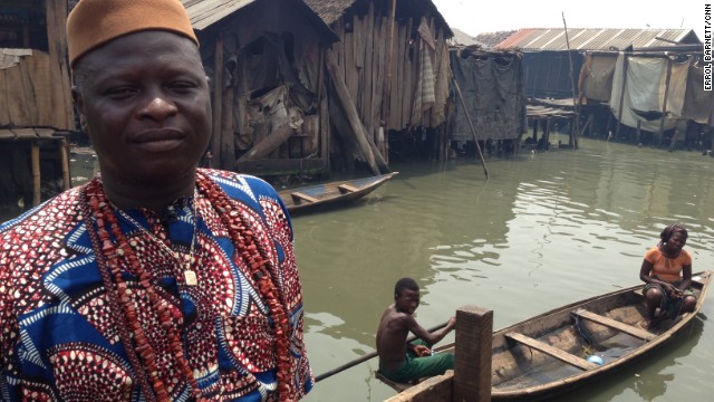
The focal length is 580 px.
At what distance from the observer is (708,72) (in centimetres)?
2023

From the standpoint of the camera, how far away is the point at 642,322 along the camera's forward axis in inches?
270

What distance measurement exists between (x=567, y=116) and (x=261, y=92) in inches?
543

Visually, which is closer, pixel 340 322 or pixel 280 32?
pixel 340 322

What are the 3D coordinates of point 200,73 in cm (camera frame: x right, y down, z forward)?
(-34, -28, 125)

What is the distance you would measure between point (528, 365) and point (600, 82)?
2254cm

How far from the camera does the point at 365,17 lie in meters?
13.7

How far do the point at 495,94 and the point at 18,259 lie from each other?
18498 mm

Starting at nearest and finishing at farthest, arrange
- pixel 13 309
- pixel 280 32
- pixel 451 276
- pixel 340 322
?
pixel 13 309
pixel 340 322
pixel 451 276
pixel 280 32

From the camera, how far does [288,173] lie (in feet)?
41.4

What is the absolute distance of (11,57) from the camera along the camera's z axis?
26.5 feet

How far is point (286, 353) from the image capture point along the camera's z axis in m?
1.39

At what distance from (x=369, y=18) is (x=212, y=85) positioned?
4600 mm

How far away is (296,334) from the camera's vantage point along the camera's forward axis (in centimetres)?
152

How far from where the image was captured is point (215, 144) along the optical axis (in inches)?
448

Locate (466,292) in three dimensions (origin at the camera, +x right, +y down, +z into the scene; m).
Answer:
(1.41, 1.16, 7.45)

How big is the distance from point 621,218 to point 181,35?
471 inches

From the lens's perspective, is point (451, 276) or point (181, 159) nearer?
point (181, 159)

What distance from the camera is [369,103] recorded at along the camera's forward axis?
14.2m

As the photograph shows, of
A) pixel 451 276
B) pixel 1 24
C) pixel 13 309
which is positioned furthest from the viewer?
pixel 1 24

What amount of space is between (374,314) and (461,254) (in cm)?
280

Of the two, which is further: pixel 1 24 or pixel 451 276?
pixel 1 24

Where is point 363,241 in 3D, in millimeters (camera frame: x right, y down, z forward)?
(99, 656, 9383)
